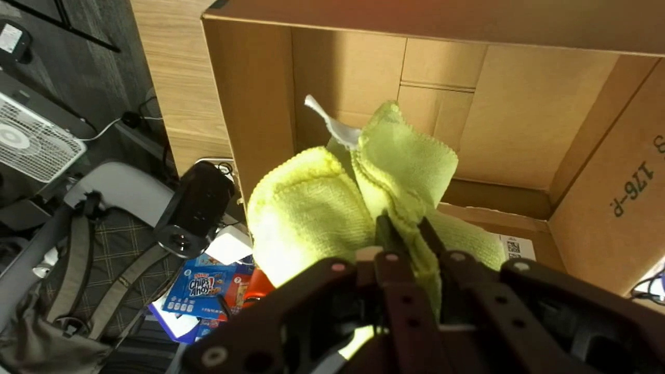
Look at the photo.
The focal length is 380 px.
Operator: Is point (413, 210) more than 0.08 m from where the picture was taken? Reply YES or NO.
Robot: YES
Operator: From this vantage point, how far off is point (235, 93) in m? Leave out the unit.
Robot: 0.394
Operator: how much further is point (483, 144) than point (506, 291) from the cam
Give it in m. Leave out the unit.
Robot: 0.538
Operator: So how far away from us is point (508, 24) in this picture in m? Leave out the unit.
Robot: 0.302
Operator: distance camera point (596, 239)
Give it in m. Leave out the unit.
Robot: 0.495
